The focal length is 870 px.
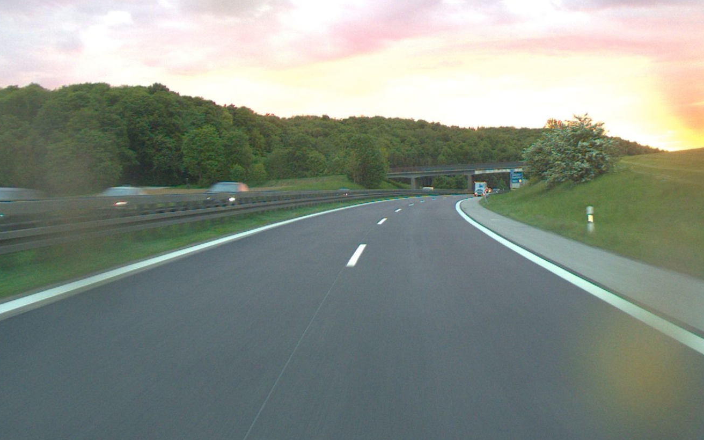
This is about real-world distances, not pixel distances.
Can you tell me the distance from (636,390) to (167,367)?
3.82 meters

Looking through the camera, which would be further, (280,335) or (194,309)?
(194,309)

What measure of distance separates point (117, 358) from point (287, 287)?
541 cm

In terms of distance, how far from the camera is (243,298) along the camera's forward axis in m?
11.8

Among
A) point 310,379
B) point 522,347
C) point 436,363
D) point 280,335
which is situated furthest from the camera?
point 280,335

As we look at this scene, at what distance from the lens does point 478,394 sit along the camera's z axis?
639 cm

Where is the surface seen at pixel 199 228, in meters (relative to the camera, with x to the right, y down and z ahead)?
(-4.53, 0.23, 26.44)

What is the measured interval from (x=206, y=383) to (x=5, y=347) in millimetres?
2569

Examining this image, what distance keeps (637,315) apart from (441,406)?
16.0 ft

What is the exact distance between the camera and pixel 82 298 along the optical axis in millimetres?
11650

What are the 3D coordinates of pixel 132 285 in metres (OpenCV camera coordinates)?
(-3.20, 0.91, 13.04)

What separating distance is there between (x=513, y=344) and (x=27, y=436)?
453cm

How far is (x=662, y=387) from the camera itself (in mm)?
6552

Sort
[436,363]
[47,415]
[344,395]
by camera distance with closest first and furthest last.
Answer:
[47,415]
[344,395]
[436,363]

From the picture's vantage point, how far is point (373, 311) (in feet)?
34.3

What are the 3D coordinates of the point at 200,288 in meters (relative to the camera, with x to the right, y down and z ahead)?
(-2.19, 0.95, 12.92)

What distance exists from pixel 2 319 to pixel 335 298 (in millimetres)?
4025

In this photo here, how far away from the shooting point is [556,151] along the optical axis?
56839 millimetres

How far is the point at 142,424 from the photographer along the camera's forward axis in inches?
223

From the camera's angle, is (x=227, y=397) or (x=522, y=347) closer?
(x=227, y=397)

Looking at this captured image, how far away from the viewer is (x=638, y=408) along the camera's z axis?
5925 mm

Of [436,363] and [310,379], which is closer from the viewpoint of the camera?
[310,379]

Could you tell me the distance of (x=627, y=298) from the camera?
11.7 metres
